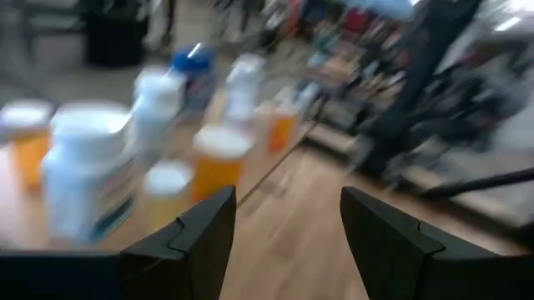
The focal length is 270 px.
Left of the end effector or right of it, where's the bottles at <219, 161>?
left

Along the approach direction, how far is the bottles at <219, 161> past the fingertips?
about 0.098 m

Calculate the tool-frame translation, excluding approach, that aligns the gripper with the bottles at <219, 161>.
left: 0.049 m and down: 0.023 m

